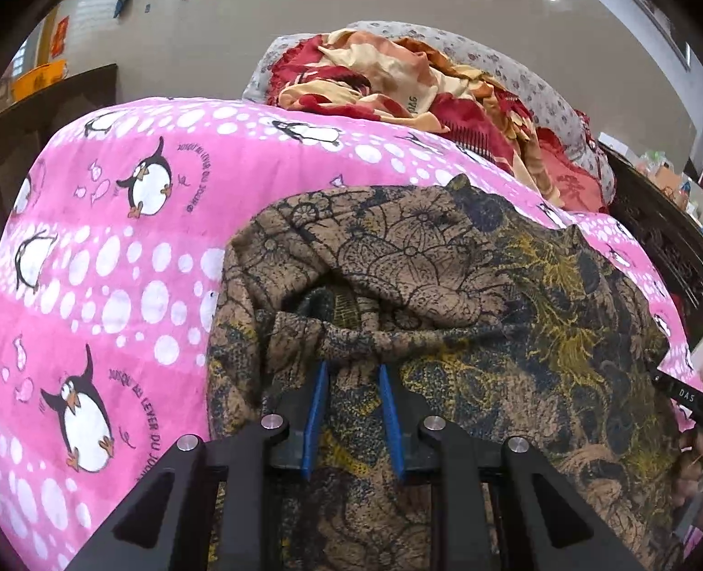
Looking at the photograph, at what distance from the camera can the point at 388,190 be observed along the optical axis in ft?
0.49

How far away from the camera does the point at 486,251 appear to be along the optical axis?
14.4cm

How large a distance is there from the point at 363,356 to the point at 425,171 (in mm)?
140

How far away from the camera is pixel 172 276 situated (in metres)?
0.12

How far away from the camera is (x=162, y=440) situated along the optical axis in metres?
0.08

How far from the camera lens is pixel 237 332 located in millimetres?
100

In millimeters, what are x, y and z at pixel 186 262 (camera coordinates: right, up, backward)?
(-82, 12, -122)

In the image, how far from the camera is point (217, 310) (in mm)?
108

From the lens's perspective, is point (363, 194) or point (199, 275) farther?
point (363, 194)

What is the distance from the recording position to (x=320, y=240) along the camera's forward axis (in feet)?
0.41

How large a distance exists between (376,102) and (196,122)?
0.884 feet

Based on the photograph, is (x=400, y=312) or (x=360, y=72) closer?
(x=400, y=312)

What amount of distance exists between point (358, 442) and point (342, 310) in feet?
0.18

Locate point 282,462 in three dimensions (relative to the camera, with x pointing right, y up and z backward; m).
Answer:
(-0.018, -0.046, -0.061)

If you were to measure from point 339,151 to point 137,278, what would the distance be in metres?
0.14

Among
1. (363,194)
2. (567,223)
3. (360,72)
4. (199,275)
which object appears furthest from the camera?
(360,72)

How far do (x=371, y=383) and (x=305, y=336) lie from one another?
0.03 metres

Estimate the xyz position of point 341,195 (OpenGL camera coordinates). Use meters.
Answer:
(-0.005, 0.047, -0.141)

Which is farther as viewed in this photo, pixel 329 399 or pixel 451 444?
pixel 329 399

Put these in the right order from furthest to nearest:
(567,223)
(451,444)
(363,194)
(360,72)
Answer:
(360,72)
(567,223)
(363,194)
(451,444)

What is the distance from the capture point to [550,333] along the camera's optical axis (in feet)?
0.43

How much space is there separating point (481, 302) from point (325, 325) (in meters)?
0.08

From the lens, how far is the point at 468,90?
0.51 metres
